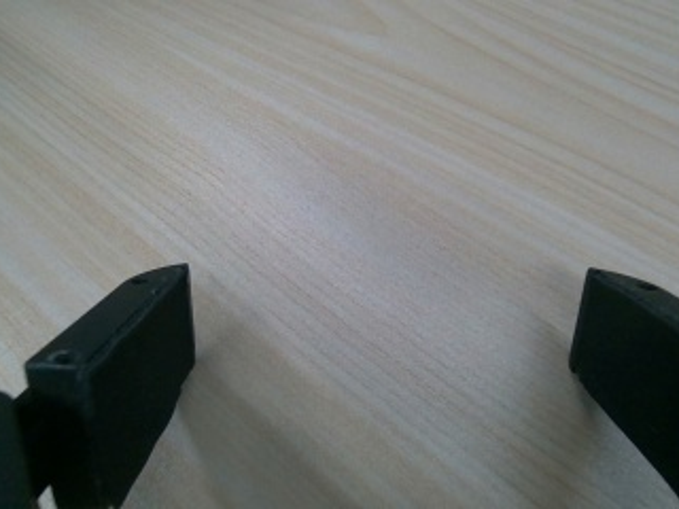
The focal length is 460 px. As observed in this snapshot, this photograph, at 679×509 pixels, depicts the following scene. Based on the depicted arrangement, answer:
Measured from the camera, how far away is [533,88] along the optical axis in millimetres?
145

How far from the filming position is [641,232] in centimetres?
12.0

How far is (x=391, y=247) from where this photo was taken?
118 millimetres

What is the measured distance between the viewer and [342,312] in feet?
0.361

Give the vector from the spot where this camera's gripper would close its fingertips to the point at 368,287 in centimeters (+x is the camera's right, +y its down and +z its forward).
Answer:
(-0.1, -0.1, 0.1)

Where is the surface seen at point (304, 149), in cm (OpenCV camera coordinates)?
(-1.0, -3.0, 13.3)

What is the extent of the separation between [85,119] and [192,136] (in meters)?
0.034

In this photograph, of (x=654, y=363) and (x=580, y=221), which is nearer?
(x=654, y=363)

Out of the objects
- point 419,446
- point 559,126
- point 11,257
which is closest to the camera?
point 419,446

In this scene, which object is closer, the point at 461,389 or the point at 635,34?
the point at 461,389

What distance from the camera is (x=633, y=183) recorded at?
128mm

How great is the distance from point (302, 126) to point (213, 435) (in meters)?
0.088

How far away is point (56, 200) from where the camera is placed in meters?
0.125

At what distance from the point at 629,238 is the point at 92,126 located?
15.5 cm

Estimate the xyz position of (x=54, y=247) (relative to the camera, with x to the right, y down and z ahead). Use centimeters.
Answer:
(-7.4, -0.2, 11.8)

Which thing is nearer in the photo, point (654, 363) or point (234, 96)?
point (654, 363)

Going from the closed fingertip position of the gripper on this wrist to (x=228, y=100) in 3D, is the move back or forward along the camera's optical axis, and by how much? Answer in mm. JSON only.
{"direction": "forward", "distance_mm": 30}

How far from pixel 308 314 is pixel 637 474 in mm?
77

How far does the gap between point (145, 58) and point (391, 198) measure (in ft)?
0.315

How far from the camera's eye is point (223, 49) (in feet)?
0.500

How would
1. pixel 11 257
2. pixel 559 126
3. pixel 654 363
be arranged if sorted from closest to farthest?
1. pixel 654 363
2. pixel 11 257
3. pixel 559 126

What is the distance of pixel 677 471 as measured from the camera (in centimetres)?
6.6

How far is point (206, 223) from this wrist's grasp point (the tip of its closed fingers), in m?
0.047

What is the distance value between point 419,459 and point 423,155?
8.0 cm

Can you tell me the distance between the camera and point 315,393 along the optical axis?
0.333ft

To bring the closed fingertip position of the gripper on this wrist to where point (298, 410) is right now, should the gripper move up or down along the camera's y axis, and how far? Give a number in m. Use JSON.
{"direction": "down", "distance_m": 0.025}

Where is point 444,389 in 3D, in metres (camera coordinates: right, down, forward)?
(0.023, 0.030, 0.102)
